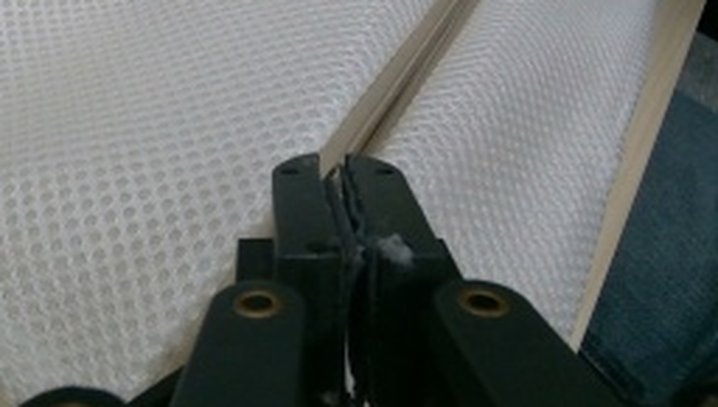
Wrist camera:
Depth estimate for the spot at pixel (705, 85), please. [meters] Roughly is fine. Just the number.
1.43
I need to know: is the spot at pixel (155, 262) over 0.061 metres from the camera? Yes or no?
Yes.
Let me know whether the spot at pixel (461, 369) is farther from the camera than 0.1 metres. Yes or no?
No.
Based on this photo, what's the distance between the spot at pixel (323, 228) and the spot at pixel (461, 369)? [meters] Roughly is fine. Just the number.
0.03
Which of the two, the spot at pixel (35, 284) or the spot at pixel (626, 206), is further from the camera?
spot at pixel (626, 206)
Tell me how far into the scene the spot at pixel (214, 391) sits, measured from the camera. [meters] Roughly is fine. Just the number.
0.06
